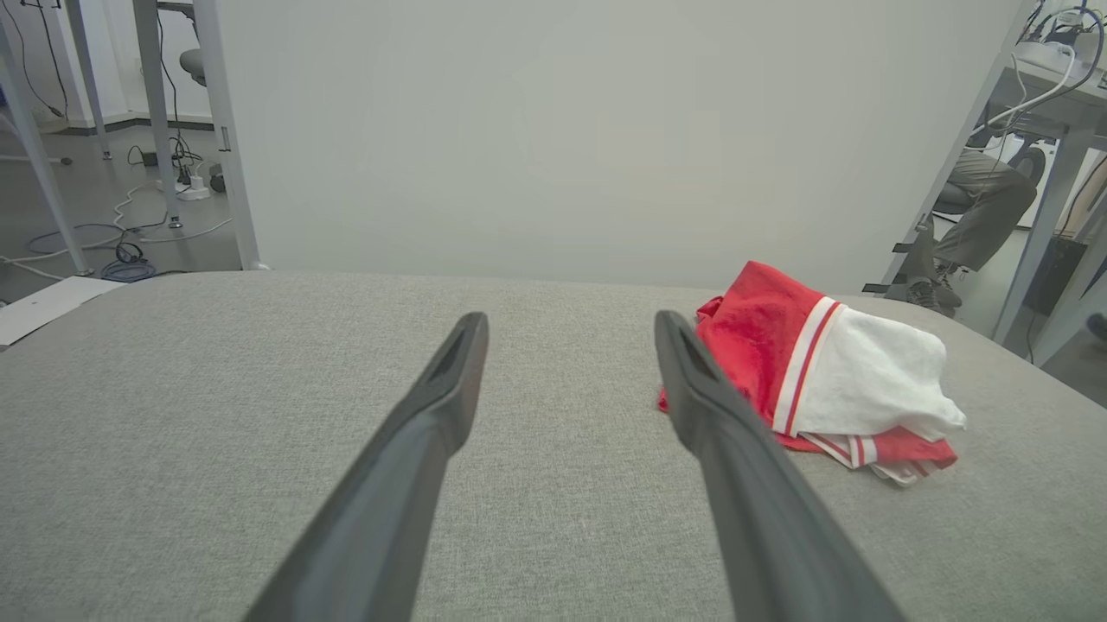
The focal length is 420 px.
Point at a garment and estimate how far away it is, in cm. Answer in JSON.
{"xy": [832, 368], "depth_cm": 29.5}
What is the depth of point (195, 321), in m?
0.34
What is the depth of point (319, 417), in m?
0.27
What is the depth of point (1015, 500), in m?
0.28
